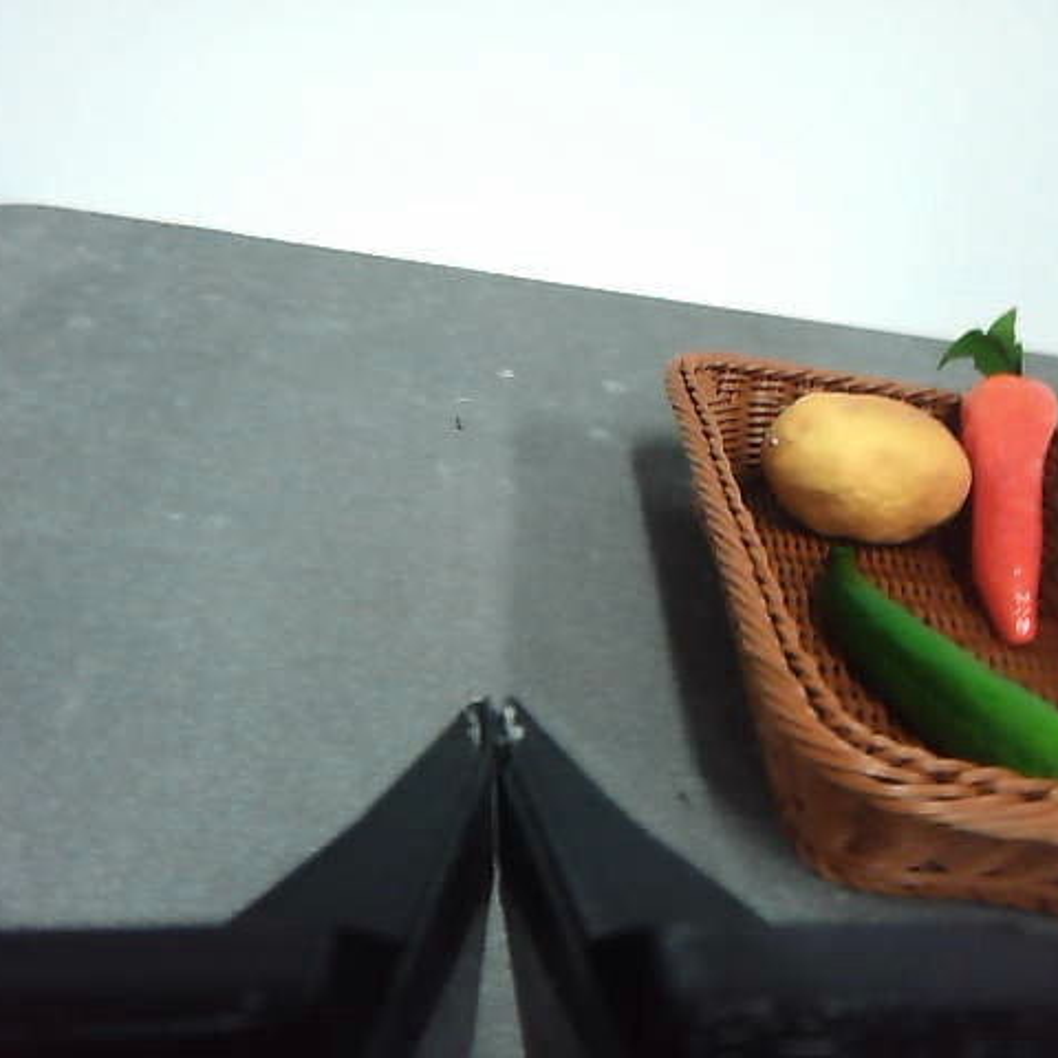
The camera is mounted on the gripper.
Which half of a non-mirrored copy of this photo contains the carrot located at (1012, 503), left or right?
Right

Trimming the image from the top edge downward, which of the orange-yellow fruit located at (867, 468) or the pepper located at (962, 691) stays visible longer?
The pepper

